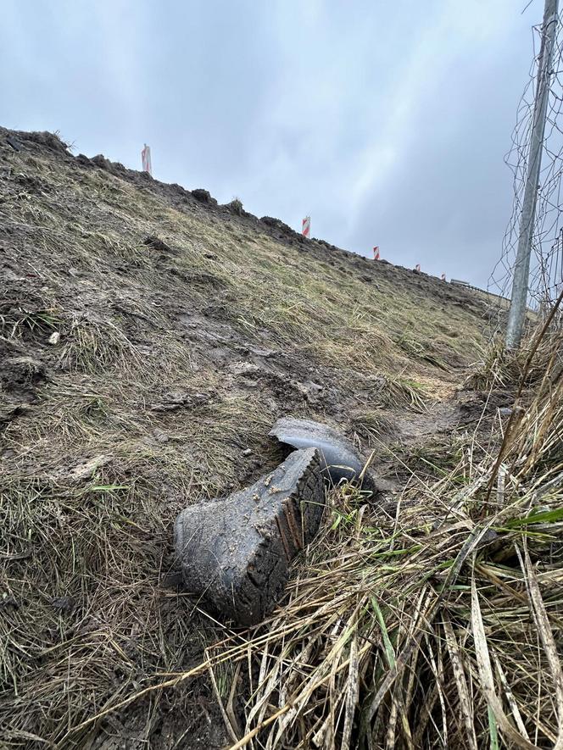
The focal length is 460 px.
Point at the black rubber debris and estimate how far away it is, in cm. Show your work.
Pixel: (250, 540)
Endpoints: (201, 599), (320, 457)
Apparent span = √((320 − 201)² + (599 − 457)²) = 185 px
Actual span ≈ 38.0 cm
Depth = focal length × actual span ÷ apparent span = 460 × 38.0 ÷ 185 = 94.5 cm
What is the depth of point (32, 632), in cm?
82.5
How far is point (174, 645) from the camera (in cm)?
85.4
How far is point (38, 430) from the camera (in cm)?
116.6
